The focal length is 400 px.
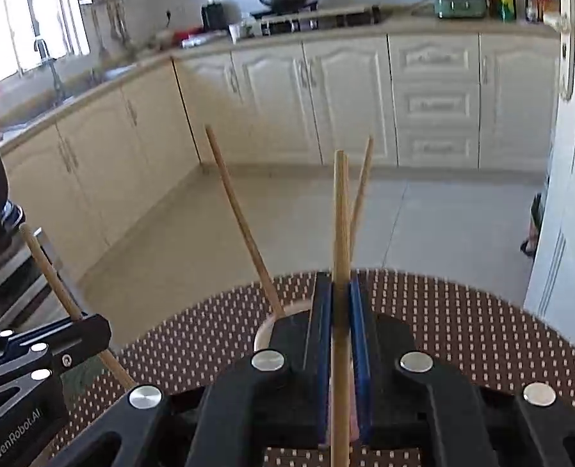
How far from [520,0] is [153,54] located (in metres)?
2.01

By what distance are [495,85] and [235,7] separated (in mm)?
1592

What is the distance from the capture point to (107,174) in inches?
66.01

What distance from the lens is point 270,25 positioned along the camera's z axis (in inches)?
70.29

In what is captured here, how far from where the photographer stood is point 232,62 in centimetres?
182.9

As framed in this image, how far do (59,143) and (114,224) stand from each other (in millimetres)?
482

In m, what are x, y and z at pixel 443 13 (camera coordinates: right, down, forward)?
(0.659, -0.948, 1.417)

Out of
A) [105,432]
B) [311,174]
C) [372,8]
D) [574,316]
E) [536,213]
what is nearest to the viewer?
[105,432]

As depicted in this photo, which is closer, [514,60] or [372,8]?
[514,60]

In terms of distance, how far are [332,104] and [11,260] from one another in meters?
1.49

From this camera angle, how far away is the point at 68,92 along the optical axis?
5.839 feet

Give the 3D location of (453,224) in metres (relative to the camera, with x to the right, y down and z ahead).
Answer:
(0.673, -0.026, 1.511)

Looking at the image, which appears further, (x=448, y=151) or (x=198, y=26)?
(x=198, y=26)

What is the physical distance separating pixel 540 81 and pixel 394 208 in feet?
2.82

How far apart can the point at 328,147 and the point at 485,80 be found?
83.4 cm

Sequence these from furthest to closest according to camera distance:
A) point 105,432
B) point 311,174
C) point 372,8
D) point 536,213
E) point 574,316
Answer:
point 311,174, point 372,8, point 536,213, point 574,316, point 105,432

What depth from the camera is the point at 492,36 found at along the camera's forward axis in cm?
128.3

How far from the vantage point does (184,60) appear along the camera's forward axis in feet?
6.30

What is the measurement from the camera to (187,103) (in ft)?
6.84

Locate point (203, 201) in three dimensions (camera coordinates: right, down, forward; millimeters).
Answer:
(-446, -164, 2053)

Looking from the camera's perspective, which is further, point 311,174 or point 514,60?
point 311,174

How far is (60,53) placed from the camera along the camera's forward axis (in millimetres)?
1874

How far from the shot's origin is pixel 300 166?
2.06 meters
